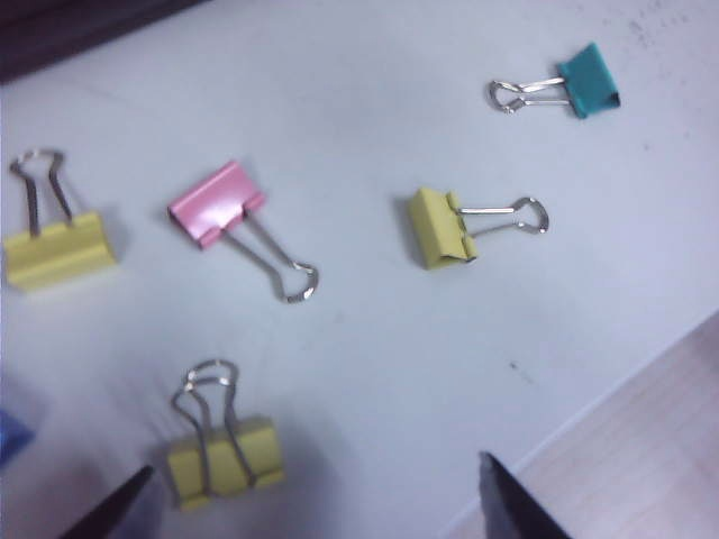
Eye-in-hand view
Tapping the yellow clip at (53, 253) on its left edge sends it which way, away from the centre or toward the centre of the image?
(a) away from the centre (b) toward the centre
Answer: (b)
A robot computes the horizontal offset from the blue clip at (585, 78) to the yellow clip at (53, 253) in image pixels, with x increasing rightward. Is that offset positive or negative?
(a) positive (b) negative
Answer: (b)
Which side of centre would the blue clip at (585, 78) appear on in a copy of this photo wrongly mirrored left-to-right once, right or left?
(a) left (b) right
Answer: (a)
